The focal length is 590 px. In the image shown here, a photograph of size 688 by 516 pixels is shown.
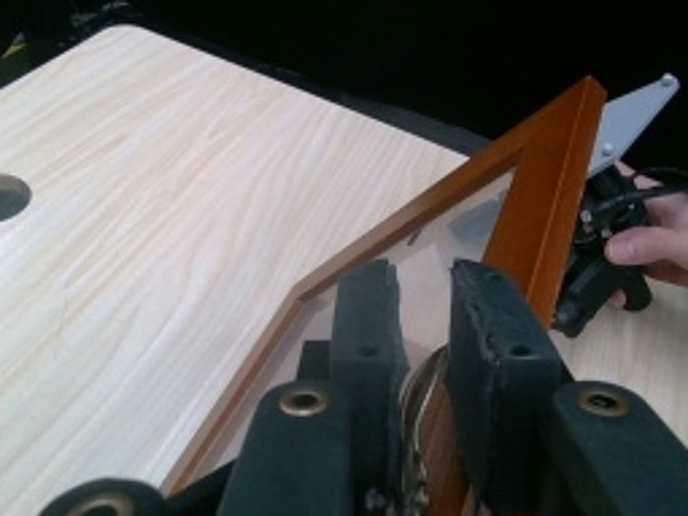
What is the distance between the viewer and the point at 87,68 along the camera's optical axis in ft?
1.72

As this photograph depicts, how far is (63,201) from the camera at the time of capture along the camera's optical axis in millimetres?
418

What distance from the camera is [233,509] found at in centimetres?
5.5

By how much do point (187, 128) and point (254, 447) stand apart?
0.46 meters

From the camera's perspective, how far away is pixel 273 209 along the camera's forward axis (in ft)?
1.47

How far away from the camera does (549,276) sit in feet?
0.41

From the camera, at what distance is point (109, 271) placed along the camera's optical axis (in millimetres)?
385

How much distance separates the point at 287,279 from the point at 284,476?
0.35 meters

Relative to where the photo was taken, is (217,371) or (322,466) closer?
(322,466)

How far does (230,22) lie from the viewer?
3.857 feet

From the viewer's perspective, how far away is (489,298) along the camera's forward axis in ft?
0.30

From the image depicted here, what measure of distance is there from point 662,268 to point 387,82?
2.403 ft

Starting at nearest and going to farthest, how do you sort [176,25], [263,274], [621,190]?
[621,190], [263,274], [176,25]

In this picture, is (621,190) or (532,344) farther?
(621,190)

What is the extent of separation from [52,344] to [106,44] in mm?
326

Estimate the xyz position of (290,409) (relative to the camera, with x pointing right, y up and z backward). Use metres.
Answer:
(-0.006, -0.018, -0.070)

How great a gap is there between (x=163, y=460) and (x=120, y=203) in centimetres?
19.6

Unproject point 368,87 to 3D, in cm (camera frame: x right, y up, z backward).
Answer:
(4.5, 30.5, -106.3)

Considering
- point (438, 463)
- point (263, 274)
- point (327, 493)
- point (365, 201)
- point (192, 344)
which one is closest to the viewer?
point (327, 493)

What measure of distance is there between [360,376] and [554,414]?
0.082 feet

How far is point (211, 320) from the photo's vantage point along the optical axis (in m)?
0.37

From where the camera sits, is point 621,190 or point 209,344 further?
point 209,344

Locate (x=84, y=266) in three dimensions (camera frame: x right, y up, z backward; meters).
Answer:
(-0.167, -0.006, -0.385)
